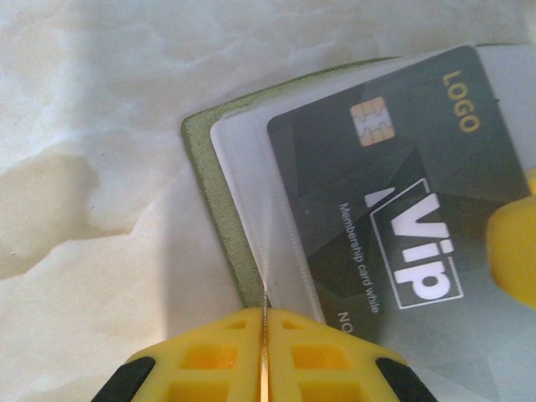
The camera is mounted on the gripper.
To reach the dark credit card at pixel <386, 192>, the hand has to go right.
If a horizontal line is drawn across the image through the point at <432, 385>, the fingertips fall above it.
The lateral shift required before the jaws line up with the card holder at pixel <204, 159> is 18 mm left.
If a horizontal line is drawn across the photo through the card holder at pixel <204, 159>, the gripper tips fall below it.
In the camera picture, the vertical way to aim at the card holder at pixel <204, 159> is up.
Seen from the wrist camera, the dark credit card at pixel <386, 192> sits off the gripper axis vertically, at 37 mm up.
